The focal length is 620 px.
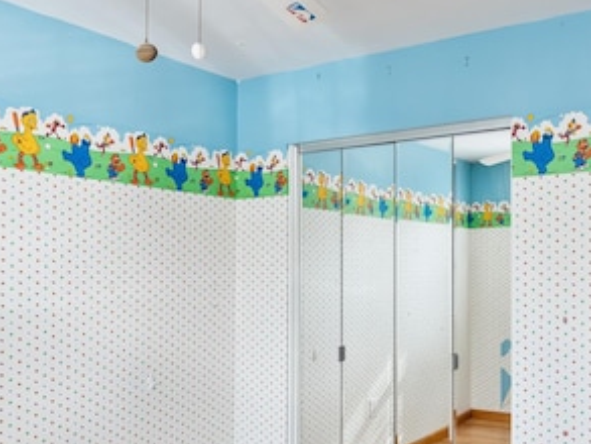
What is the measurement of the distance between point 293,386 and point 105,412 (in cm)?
89

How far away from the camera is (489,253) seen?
8.90 ft

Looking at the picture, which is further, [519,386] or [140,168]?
[140,168]

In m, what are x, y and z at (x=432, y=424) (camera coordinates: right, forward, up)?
(0.65, 2.82, -0.96)

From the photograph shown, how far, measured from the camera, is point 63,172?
2838 millimetres

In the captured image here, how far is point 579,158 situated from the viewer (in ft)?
7.65

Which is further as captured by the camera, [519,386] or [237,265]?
[237,265]

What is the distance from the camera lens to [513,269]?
249 centimetres

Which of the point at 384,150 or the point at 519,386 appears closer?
the point at 519,386

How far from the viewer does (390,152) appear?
3.05 metres

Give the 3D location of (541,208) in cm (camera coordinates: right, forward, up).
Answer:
(100, 242, 6)

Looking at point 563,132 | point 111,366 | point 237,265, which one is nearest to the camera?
point 563,132

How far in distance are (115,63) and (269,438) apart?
1957 millimetres

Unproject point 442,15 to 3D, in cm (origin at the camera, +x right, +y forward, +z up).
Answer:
(61, 256, 84)

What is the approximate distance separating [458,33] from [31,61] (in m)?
1.76

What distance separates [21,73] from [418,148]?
5.47 ft

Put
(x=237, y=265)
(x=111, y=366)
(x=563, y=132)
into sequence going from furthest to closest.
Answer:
(x=237, y=265)
(x=111, y=366)
(x=563, y=132)

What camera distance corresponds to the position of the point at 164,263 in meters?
3.16

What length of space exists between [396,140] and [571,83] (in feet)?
2.86

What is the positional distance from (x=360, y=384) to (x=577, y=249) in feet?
4.39

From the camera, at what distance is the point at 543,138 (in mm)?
2442

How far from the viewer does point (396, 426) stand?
2962 mm

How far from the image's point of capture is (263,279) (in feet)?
11.1
